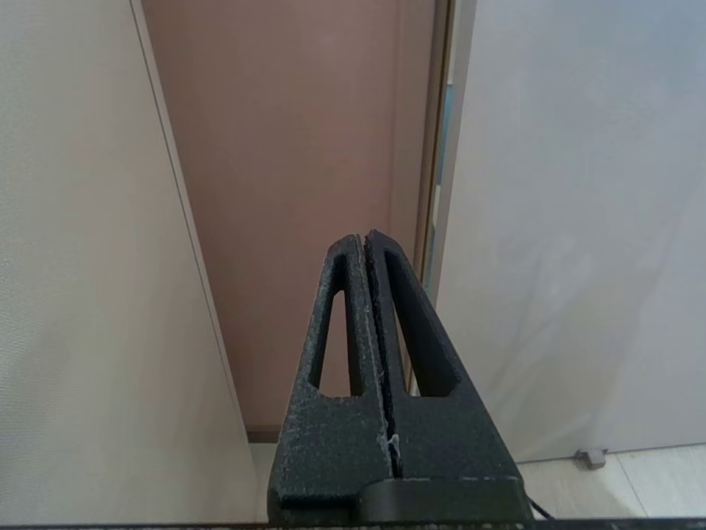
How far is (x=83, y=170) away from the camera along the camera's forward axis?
305mm

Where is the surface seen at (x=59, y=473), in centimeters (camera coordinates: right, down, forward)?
(-17.3, 12.3, 26.6)

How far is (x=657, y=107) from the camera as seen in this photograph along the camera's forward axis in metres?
0.50

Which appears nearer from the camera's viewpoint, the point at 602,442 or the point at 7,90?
the point at 7,90

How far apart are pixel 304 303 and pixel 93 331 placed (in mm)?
451

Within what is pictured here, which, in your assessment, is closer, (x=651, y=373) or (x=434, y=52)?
(x=434, y=52)

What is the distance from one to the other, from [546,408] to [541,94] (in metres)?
0.53

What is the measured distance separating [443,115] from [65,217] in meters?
0.37

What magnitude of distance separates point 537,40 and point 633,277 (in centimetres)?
34.2

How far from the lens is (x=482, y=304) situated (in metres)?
0.65

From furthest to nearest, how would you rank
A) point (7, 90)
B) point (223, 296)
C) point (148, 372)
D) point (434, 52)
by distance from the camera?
point (223, 296), point (434, 52), point (148, 372), point (7, 90)

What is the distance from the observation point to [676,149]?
0.53m

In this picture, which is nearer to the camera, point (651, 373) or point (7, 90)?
point (7, 90)

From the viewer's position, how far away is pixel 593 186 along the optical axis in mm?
551

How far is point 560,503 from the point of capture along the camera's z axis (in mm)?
809

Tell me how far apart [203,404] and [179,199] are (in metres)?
0.24

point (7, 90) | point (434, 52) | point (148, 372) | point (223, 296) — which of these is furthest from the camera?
point (223, 296)

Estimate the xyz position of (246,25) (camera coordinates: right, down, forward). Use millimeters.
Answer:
(-115, -258, 509)

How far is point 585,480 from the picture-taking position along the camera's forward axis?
834 mm

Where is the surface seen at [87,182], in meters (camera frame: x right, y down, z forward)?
(-0.180, -0.055, 0.311)

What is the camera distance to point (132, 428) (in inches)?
14.28

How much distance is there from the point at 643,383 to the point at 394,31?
2.123 ft

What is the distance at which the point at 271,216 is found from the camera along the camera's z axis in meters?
0.65
